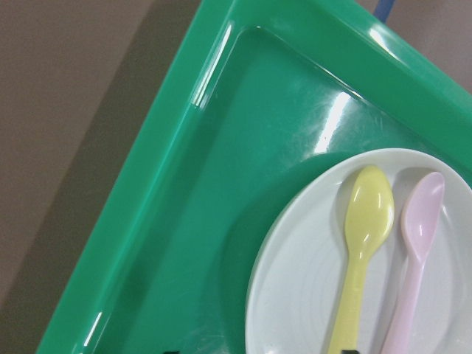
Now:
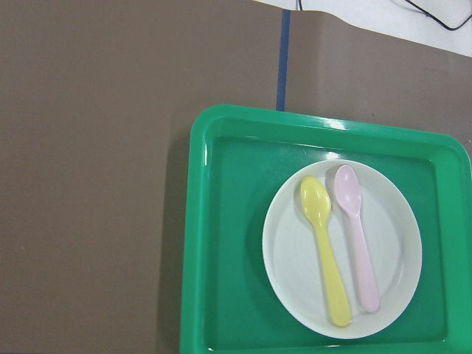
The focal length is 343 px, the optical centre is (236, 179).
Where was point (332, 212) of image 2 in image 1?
[385, 240]
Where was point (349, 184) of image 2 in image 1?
[431, 206]
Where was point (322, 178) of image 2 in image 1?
[392, 178]
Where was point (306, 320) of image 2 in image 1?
out of view
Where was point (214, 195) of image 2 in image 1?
[206, 133]
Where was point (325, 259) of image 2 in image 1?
[345, 313]
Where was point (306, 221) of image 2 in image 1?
[340, 241]
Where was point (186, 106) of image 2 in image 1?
out of view
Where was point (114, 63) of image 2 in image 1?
out of view
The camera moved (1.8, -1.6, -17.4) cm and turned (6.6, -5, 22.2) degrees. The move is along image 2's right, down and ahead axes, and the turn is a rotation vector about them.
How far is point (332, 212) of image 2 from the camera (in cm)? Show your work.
In image 1: (385, 240)
Lens distortion: small
Without the rotation = (385, 240) rotated by (-6.6, 5, -22.2) degrees = (445, 213)
Shift in x = 445 - 332 = 113 px
Pixels from centre = 445 - 236 = 209 px
Depth = (focal length × move right - pixels from centre × move ahead) / shift = (343 × 1.8 - 209 × (-17.4)) / 113 = (617.4 - (-3636.6)) / 113 = 4254 / 113 = 37.6 cm
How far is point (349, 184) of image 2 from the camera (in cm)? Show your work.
In image 1: (431, 206)
Lens distortion: small
Without the rotation = (431, 206) rotated by (-6.6, 5, -22.2) degrees = (476, 161)
Shift in x = 476 - 349 = 127 px
Pixels from centre = 476 - 236 = 240 px
Depth = (focal length × move right - pixels from centre × move ahead) / shift = (343 × 1.8 - 240 × (-17.4)) / 127 = (617.4 - (-4176)) / 127 = 4793.4 / 127 = 37.7 cm
